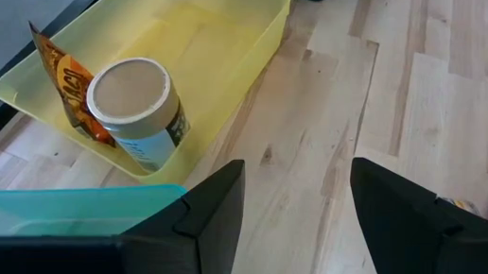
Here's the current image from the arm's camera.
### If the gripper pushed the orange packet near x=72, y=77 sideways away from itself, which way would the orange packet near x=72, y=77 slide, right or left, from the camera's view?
left

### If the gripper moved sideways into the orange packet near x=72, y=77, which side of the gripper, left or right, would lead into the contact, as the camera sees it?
left

